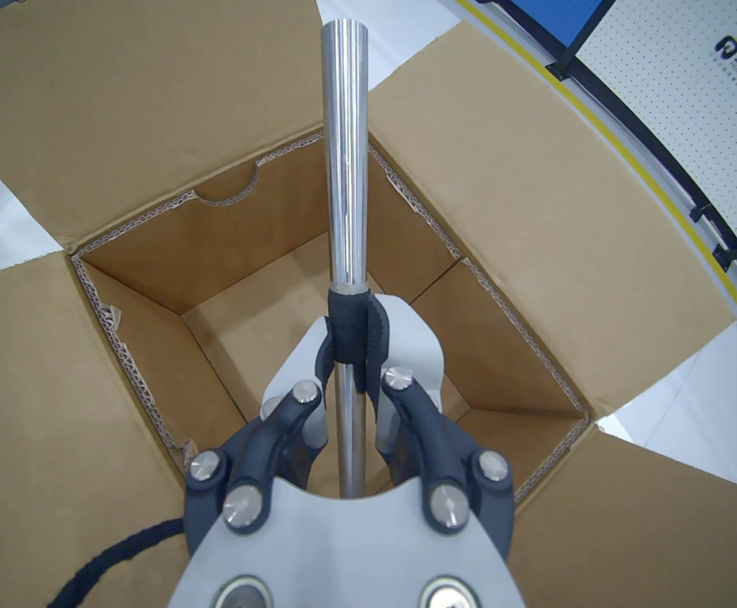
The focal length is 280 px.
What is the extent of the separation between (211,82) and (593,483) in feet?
1.127

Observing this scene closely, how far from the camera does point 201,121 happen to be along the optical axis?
0.172 m

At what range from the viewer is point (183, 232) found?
21.0cm

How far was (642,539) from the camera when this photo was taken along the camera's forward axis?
0.417ft

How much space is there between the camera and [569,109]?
0.186 m

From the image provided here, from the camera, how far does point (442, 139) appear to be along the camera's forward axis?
208mm

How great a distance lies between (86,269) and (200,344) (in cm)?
14.9

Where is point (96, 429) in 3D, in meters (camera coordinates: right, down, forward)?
(-0.137, 0.062, 0.143)

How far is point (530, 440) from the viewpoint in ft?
0.701

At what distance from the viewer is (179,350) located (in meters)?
0.245

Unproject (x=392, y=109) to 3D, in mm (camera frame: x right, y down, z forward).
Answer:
(28, -162, 217)

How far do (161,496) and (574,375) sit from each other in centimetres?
26.0

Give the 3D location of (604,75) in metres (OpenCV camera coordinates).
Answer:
(1.421, -1.352, 1.396)

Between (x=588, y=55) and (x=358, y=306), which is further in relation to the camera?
(x=588, y=55)

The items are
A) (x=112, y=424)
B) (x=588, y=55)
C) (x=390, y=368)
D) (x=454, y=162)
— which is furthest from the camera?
(x=588, y=55)

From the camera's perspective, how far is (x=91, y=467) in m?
0.136

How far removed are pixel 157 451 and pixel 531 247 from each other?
0.265 m

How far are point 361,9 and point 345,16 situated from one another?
14.7cm

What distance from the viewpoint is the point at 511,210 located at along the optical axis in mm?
197

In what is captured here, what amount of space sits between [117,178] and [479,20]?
2506 mm

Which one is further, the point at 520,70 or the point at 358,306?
the point at 520,70

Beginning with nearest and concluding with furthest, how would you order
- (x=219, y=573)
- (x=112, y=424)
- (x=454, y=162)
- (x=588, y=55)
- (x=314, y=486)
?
(x=219, y=573)
(x=112, y=424)
(x=454, y=162)
(x=314, y=486)
(x=588, y=55)

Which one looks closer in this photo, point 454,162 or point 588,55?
point 454,162
